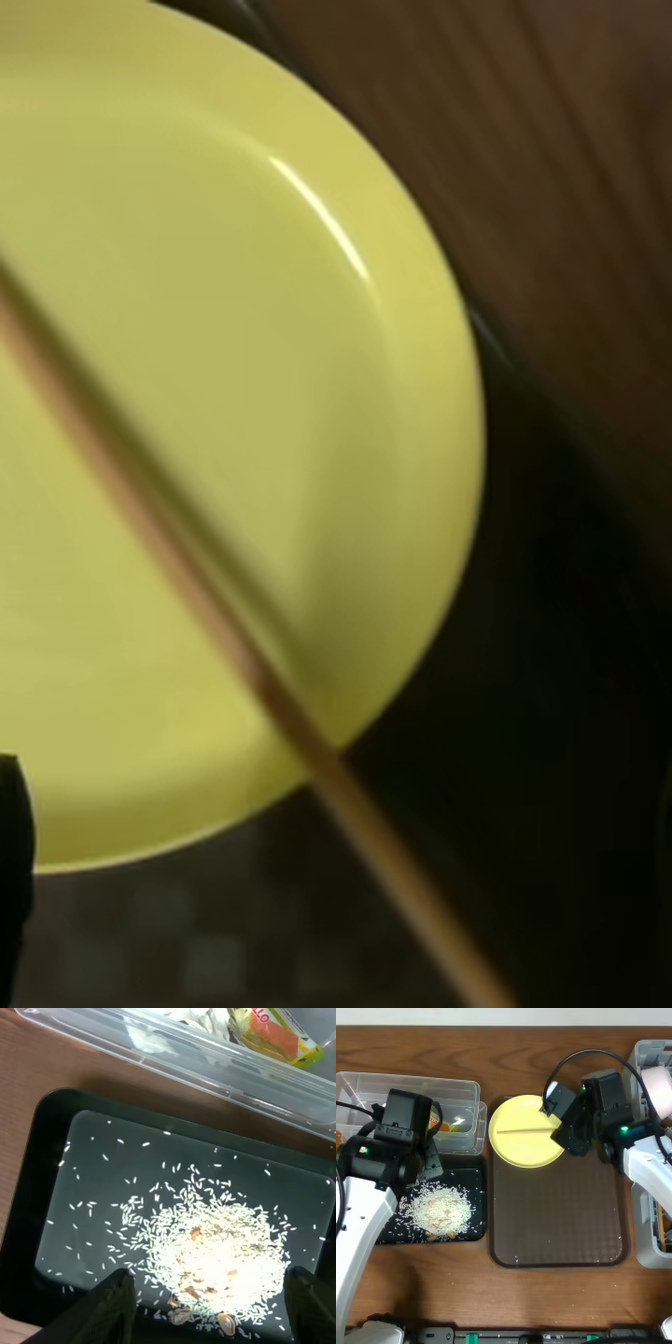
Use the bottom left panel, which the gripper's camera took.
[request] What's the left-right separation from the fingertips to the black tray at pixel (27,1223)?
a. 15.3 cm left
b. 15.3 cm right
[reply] a.
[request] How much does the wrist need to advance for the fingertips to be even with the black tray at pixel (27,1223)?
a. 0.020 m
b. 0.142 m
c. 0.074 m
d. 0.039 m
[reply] b.
